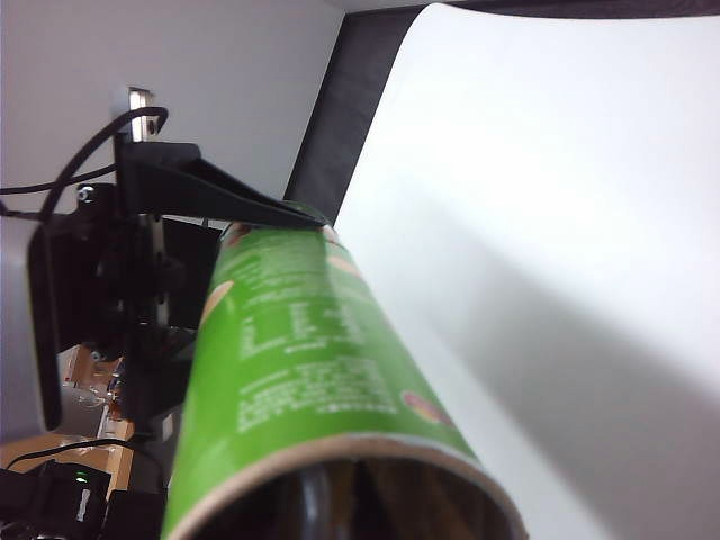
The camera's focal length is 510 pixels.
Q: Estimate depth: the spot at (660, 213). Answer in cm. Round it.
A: ~21 cm
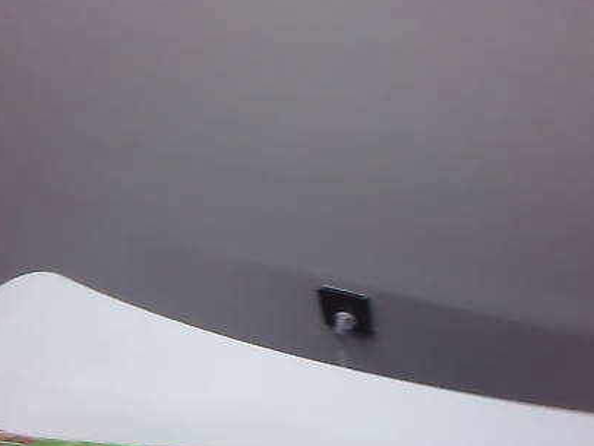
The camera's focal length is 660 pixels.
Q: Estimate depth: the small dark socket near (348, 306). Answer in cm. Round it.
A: ~103 cm
